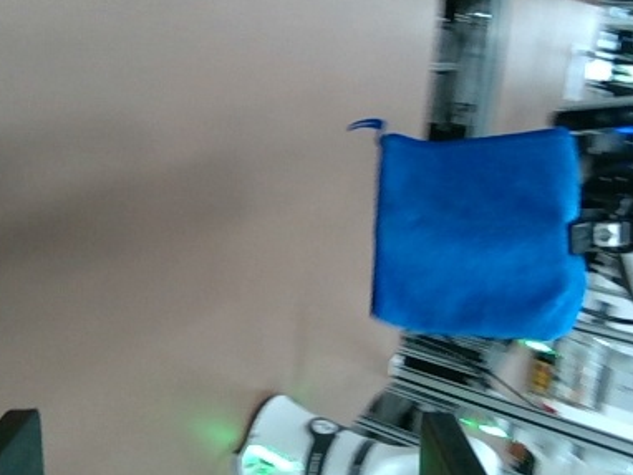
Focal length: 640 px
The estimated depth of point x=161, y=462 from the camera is 35.3 in.
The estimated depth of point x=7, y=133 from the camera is 22.7 in.
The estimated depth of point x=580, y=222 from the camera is 16.4 in.
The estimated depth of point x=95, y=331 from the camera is 28.8 in.
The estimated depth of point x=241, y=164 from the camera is 36.2 in.
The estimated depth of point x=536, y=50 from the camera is 92.0 in.
